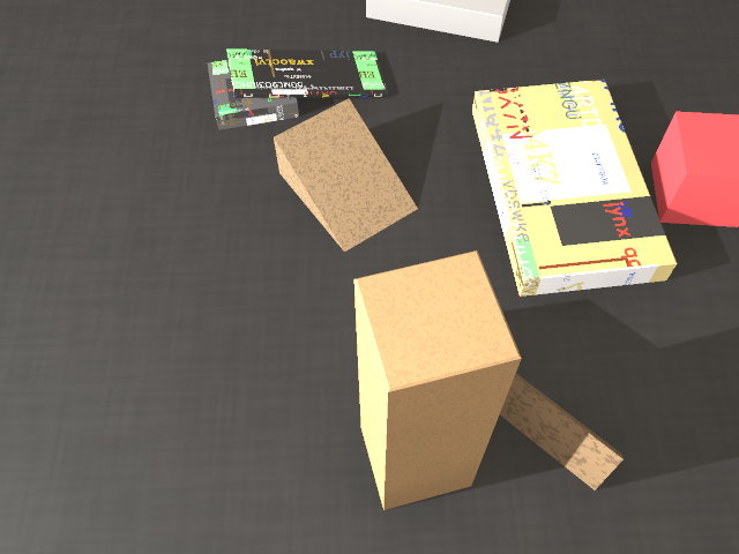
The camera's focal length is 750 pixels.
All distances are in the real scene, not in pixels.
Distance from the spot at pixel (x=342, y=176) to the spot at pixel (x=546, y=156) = 121 mm
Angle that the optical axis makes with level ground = 59 deg
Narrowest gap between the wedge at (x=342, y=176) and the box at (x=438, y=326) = 105 mm
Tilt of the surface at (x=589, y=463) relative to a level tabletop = 90 deg
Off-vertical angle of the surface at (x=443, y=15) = 0 deg
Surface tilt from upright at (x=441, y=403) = 0 deg
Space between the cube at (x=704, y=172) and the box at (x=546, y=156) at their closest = 9 mm
